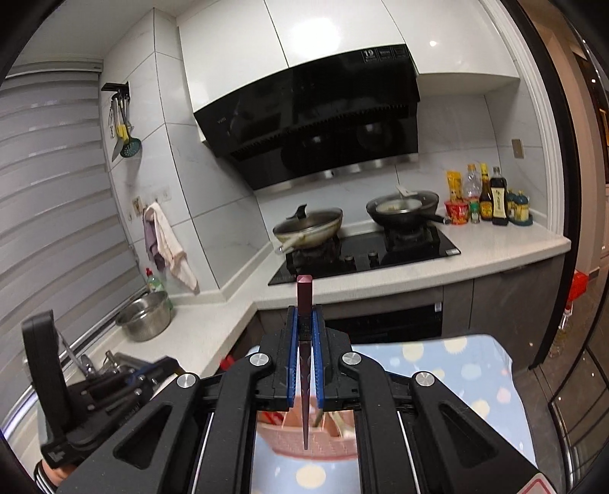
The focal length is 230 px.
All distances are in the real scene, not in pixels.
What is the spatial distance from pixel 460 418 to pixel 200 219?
3.066ft

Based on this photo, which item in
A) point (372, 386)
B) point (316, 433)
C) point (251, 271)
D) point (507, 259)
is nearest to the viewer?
point (372, 386)

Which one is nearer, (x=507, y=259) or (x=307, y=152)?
(x=507, y=259)

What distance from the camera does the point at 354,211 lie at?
4.048 feet

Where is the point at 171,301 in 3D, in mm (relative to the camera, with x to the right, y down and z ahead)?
(-642, 222, 979)

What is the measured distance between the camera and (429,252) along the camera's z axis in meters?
0.795

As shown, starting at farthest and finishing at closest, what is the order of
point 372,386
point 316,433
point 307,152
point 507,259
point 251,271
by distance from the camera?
point 251,271 > point 307,152 > point 507,259 > point 316,433 > point 372,386

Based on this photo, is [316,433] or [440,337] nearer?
[316,433]

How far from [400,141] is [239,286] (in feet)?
3.232

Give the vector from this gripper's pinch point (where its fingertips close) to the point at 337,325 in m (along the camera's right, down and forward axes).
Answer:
(0.112, 0.220, 0.698)

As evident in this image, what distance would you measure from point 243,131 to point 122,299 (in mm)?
930

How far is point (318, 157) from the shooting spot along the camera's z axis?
1054 mm

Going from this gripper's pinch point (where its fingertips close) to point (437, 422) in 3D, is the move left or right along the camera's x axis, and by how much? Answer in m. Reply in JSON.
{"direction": "right", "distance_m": 0.035}

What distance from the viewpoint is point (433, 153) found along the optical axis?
1014 millimetres

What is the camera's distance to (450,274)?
2.131 ft

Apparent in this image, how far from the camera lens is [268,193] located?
1.302 meters

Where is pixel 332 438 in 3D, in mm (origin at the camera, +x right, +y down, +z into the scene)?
(37, 260, 259)

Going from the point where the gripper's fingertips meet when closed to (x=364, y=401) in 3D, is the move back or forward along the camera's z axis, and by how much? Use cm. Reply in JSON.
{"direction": "back", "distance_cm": 7.2}

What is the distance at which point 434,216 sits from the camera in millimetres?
654

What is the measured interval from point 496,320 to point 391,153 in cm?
87.8

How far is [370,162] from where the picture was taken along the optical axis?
105.0 cm

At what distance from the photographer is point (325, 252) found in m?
1.045

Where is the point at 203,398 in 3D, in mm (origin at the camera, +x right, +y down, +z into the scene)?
(-34, 48, 63)

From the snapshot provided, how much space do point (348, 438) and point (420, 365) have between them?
0.270 m

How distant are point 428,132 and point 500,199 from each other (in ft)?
1.649

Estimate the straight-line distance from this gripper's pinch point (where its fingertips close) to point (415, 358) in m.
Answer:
0.465

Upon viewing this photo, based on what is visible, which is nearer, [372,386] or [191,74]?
[372,386]
